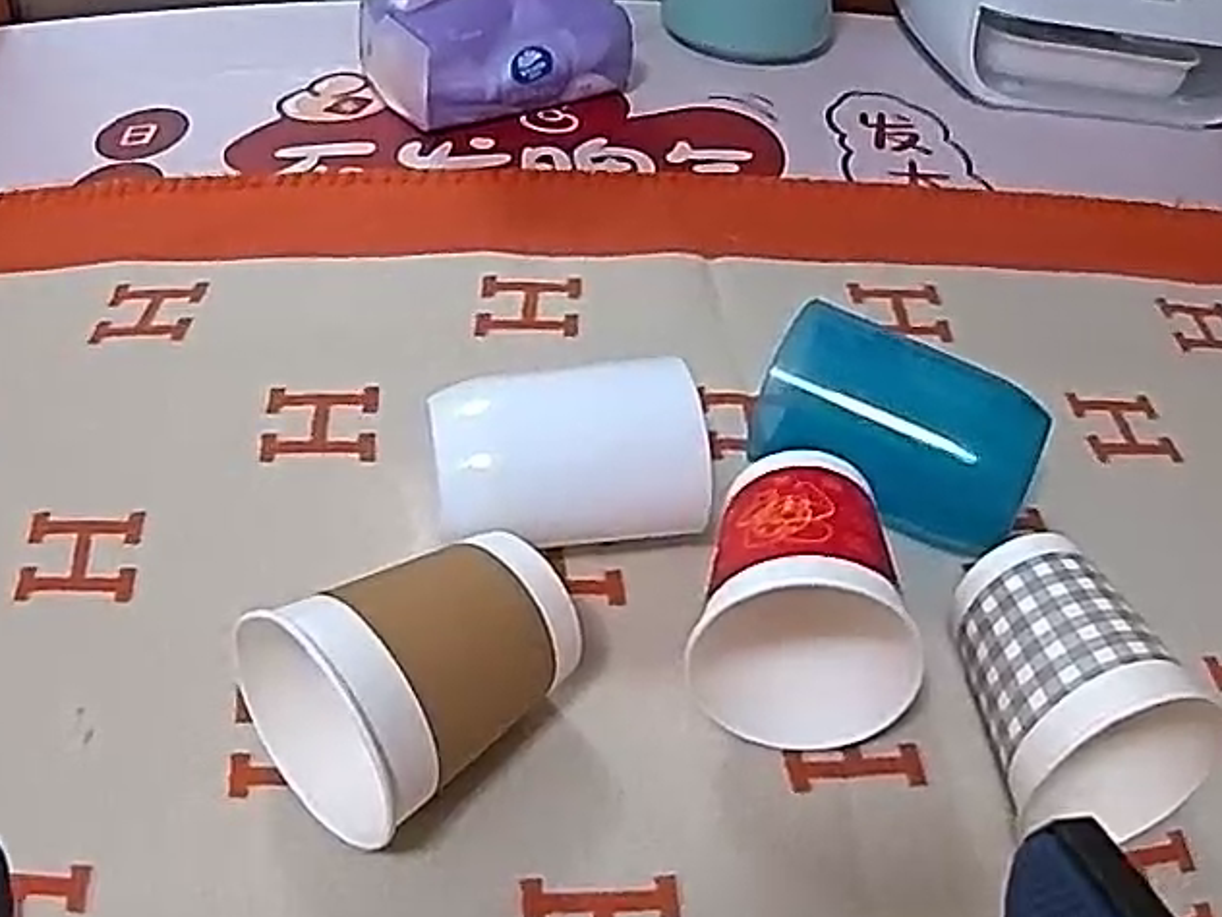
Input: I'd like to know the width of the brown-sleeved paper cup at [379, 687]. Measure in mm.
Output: roughly 61 mm
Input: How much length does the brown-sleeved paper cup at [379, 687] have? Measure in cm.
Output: roughly 10.2 cm
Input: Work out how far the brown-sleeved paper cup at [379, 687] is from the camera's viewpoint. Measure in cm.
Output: roughly 30.6 cm
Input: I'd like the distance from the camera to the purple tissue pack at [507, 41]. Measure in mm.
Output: roughly 634 mm
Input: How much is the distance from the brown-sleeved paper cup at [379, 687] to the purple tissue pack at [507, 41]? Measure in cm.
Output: roughly 44.9 cm
